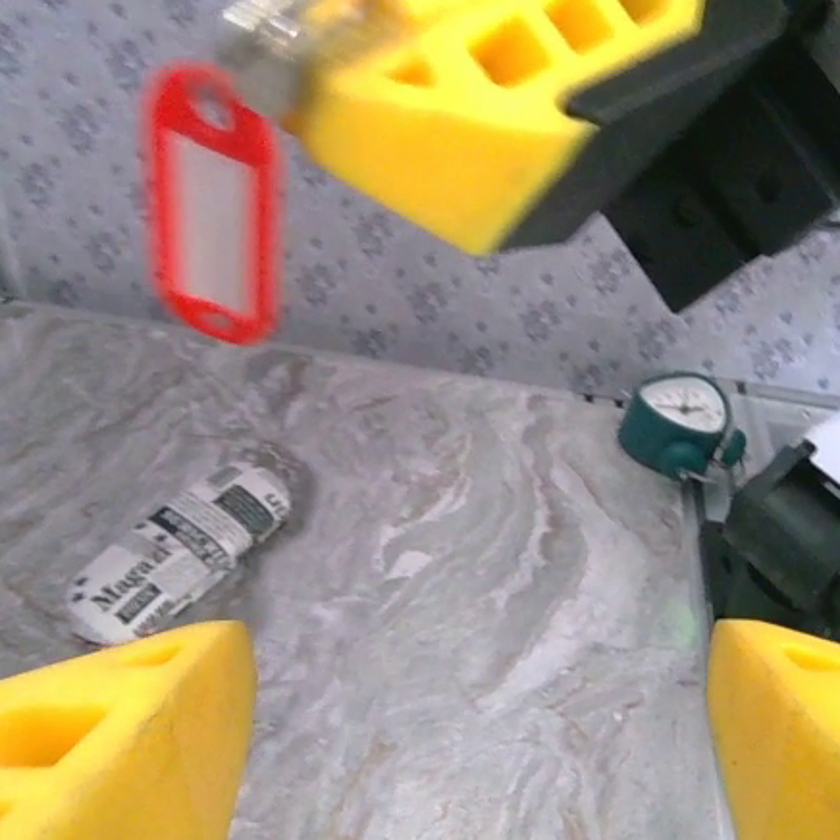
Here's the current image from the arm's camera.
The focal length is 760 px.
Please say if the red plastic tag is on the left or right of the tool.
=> left
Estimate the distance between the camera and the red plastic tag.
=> 11.2 centimetres
